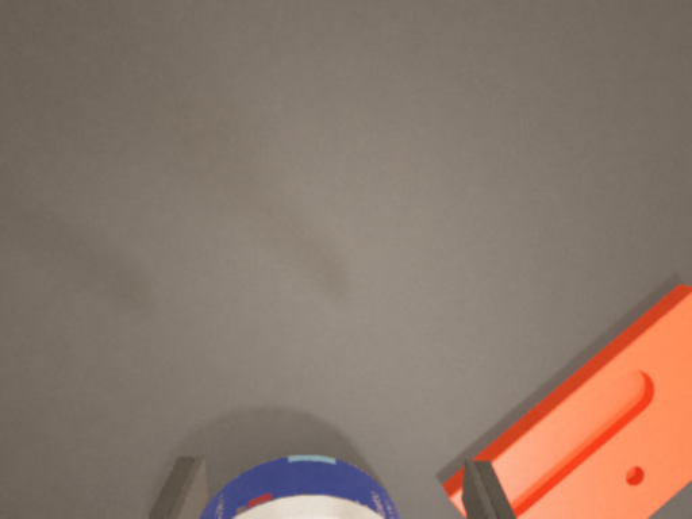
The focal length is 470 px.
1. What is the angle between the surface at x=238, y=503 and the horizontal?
90 deg
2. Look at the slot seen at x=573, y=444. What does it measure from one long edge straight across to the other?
1.9 centimetres
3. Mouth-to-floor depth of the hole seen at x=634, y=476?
0.5 centimetres
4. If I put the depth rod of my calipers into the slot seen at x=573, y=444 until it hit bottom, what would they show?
0.5 centimetres
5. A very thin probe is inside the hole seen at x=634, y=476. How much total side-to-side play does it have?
0.9 centimetres
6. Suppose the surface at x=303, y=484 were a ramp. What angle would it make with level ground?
90 deg
